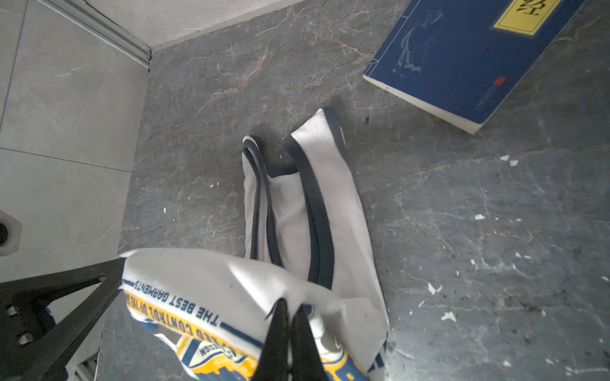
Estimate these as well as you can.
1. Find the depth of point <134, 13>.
43.8 centimeters
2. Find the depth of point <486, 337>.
18.3 centimeters
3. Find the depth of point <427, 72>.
21.4 centimeters
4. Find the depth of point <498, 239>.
18.6 centimeters
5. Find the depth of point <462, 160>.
20.4 centimeters
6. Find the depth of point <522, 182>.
18.3 centimeters
